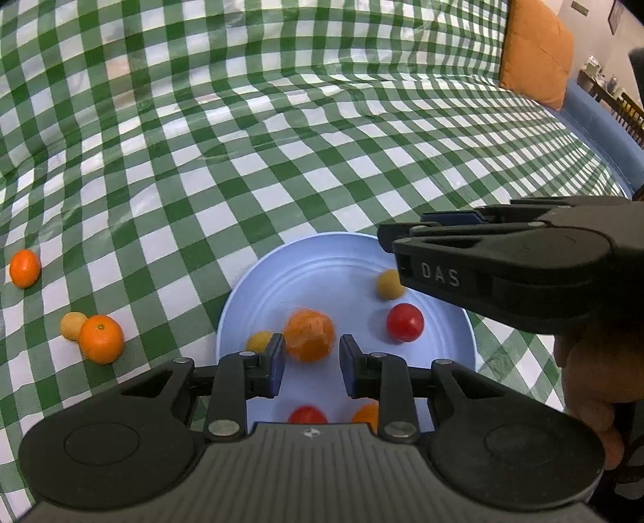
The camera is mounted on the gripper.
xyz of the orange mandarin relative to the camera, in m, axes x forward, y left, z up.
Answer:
(0.200, 0.004, -0.046)
